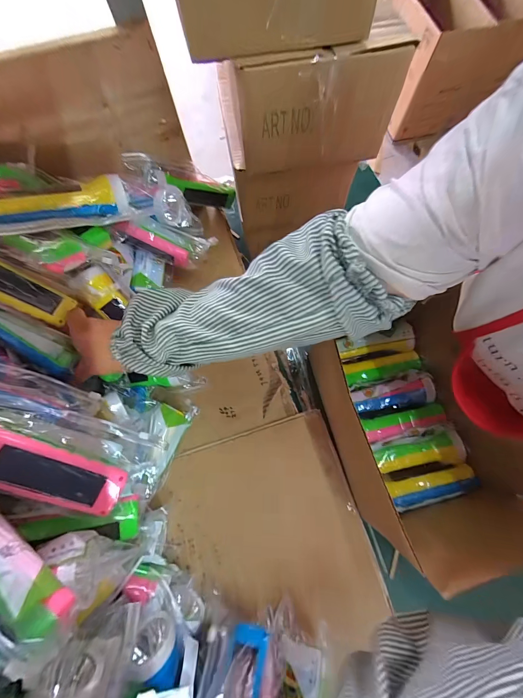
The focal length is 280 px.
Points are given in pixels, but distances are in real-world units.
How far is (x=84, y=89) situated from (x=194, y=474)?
1.859 ft

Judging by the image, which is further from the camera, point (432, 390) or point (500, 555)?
point (432, 390)

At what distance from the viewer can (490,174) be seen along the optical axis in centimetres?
14.6

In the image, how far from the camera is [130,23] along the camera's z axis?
32.2 cm

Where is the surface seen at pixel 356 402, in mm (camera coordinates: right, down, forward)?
(148, 79, 440)

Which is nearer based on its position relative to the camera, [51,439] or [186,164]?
[51,439]

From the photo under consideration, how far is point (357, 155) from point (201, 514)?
555mm

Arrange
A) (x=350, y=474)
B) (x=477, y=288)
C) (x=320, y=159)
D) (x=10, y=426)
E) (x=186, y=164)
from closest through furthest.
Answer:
(x=477, y=288), (x=10, y=426), (x=320, y=159), (x=350, y=474), (x=186, y=164)

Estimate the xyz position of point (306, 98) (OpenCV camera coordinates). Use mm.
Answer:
(48, -265, 277)

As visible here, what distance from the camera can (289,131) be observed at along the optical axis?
12.13 inches

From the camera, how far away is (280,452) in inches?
18.36

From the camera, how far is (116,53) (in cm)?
34.5

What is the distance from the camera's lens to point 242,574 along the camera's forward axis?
41.7cm

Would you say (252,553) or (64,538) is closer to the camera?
(64,538)

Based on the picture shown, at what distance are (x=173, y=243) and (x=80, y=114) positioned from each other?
0.211 m

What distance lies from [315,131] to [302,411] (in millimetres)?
395

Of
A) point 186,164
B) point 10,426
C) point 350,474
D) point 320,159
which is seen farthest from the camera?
point 186,164

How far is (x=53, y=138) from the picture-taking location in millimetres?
401

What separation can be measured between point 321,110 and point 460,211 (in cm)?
22.3

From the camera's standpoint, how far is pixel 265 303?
245 mm

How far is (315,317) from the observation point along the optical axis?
230 millimetres

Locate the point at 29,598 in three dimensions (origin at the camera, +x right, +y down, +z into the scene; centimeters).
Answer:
(-16.4, 17.5, 21.4)

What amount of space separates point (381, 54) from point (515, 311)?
0.269 metres
